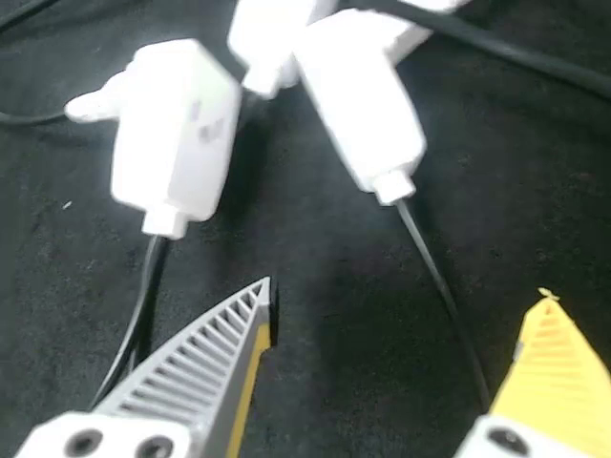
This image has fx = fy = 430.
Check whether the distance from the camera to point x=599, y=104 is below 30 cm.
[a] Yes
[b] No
a
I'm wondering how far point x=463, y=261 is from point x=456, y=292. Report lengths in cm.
1.0 cm.
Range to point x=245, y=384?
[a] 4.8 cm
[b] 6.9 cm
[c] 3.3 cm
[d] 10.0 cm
d
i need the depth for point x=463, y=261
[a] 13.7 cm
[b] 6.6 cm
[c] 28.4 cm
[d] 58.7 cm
a
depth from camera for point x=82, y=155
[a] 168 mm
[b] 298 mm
a
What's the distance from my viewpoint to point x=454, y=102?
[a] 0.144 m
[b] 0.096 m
a
